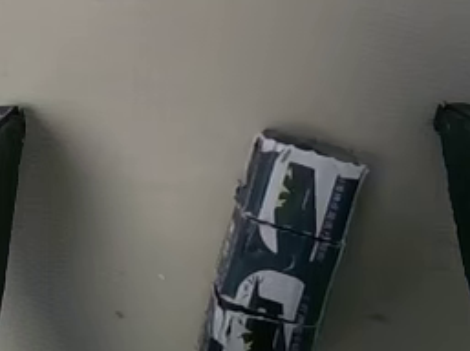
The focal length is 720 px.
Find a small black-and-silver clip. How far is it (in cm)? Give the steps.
Location: (280, 273)
Endpoints: (218, 260), (325, 292)
Size in the image = sqrt((325 - 218)^2 + (292 - 260)^2) = 112 px
Actual size: about 1.7 cm
Depth = focal length * actual size / size in the image = 720 * 1.7 / 112 = 10.9 cm
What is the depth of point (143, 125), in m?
0.120
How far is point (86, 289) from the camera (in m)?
0.121
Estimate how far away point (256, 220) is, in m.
0.108
